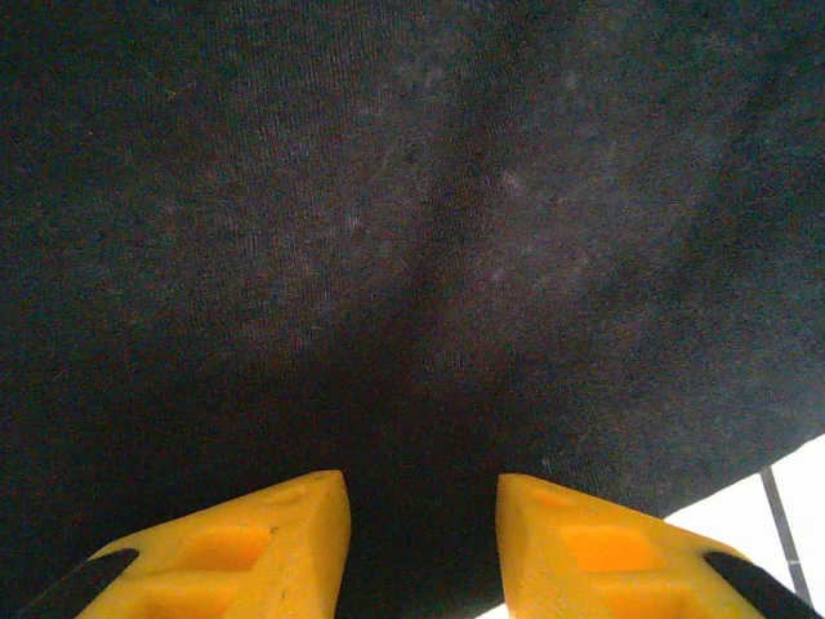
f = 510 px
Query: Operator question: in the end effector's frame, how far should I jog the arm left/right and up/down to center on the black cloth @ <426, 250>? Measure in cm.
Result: right by 0.2 centimeters, then up by 3.9 centimeters
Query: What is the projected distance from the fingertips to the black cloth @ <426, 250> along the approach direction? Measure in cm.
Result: 2.5 centimeters
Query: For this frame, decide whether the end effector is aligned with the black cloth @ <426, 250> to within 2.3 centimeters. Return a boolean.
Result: false
